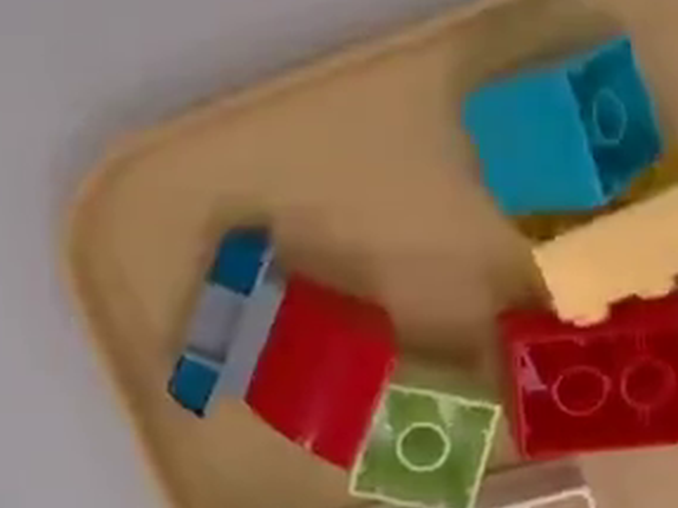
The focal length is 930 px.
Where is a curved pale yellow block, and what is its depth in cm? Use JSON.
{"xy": [665, 228], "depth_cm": 21.1}
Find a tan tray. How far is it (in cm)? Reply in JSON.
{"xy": [343, 152], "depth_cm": 24.3}
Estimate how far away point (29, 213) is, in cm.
25.3
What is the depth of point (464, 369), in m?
0.253
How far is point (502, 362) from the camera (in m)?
0.241
